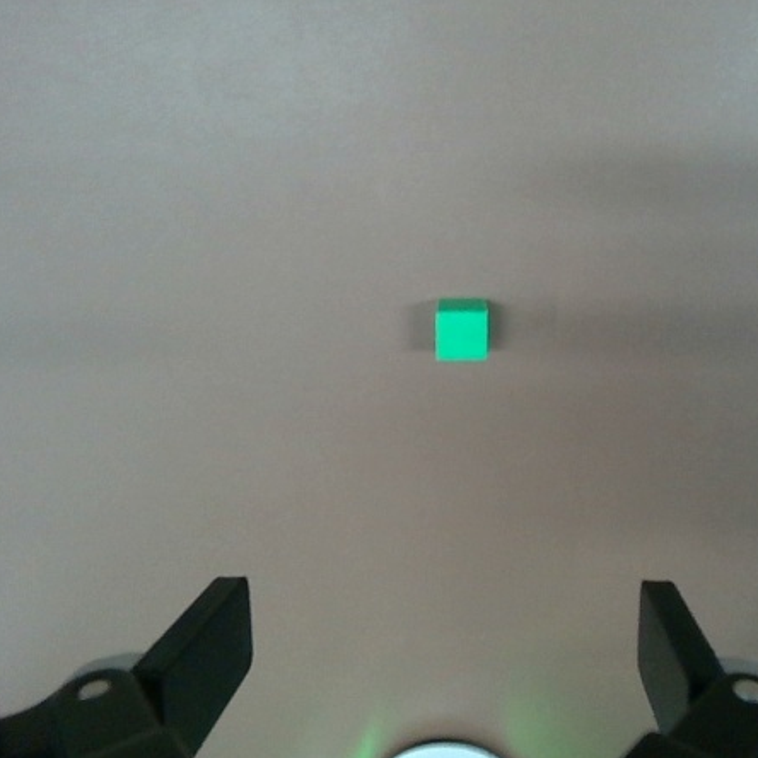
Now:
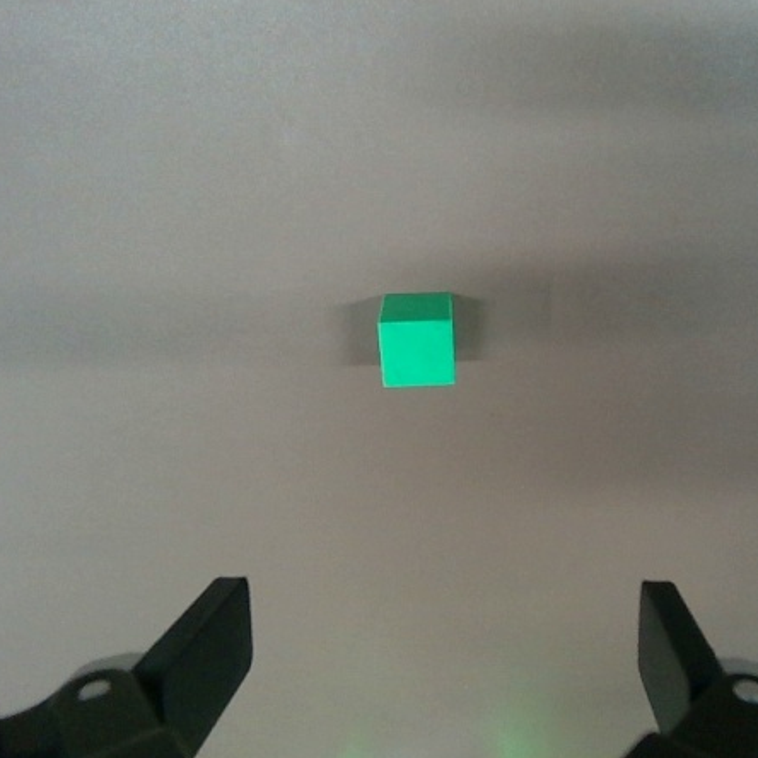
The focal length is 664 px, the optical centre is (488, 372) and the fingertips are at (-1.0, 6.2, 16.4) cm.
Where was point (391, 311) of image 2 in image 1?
[446, 306]
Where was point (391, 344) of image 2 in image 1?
[444, 327]
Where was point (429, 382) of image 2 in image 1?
[469, 358]
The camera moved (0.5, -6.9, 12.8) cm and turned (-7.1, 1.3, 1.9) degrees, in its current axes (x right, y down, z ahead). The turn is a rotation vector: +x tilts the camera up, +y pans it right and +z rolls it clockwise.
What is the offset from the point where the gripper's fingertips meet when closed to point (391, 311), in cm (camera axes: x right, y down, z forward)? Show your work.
Same point in image 1: (446, 306)
Lens distortion: small
Corrected for the turn = (446, 306) rotated by (7.1, -1.3, -1.9) degrees = (426, 223)
Shift in y = 223 - 311 = -88 px
Pixels from centre = 223 - 372 = -149 px
Depth = (focal length · move down - pixels from centre · move ahead) / shift = (664 · (-6.9) - (-149) · 12.8) / (-88) = (-4581.6 - (-1907.2)) / (-88) = -2674.4 / (-88) = 30.4 cm
Right of the camera = (x - centre x) · depth / focal length = (391 - 488) · 30.4 / 664 = -4.4 cm
Down from the camera = (y - centre y) · depth / focal length = (311 - 372) · 30.4 / 664 = -2.8 cm
From the fingertips = (right, down, depth) - fingertips = (-4.4, -2.8, 30.4) - (-1.0, 6.2, 16.4) = (-3.4, -9.0, 14.0) cm
Between the fingers? no
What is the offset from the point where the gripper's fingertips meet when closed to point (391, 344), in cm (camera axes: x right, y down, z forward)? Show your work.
Same point in image 1: (444, 327)
Lens distortion: small
Corrected for the turn = (444, 327) rotated by (7.1, -1.3, -1.9) degrees = (425, 245)
Shift in y = 245 - 344 = -99 px
Pixels from centre = 245 - 372 = -127 px
Depth = (focal length · move down - pixels from centre · move ahead) / shift = (664 · (-6.9) - (-127) · 12.8) / (-99) = (-4581.6 - (-1625.6)) / (-99) = -2956 / (-99) = 29.9 cm
Right of the camera = (x - centre x) · depth / focal length = (391 - 488) · 29.9 / 664 = -4.4 cm
Down from the camera = (y - centre y) · depth / focal length = (344 - 372) · 29.9 / 664 = -1.3 cm
From the fingertips = (right, down, depth) - fingertips = (-4.4, -1.3, 29.9) - (-1.0, 6.2, 16.4) = (-3.4, -7.5, 13.5) cm
Between the fingers? no
